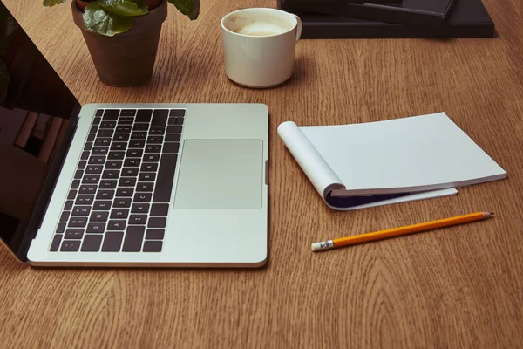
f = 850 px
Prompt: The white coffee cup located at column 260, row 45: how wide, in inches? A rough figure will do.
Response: Somewhere near 4 inches.

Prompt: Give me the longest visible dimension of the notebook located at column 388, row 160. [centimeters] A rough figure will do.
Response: 22 centimeters end to end.

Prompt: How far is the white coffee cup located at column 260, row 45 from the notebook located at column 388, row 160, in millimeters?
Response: Close to 205 millimeters.

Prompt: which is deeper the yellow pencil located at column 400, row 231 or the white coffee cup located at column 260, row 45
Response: Farther: the white coffee cup

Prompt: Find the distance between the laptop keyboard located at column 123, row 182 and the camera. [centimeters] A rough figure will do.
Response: That's 84 centimeters.

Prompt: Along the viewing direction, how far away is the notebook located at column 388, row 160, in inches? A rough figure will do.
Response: 34 inches or so.

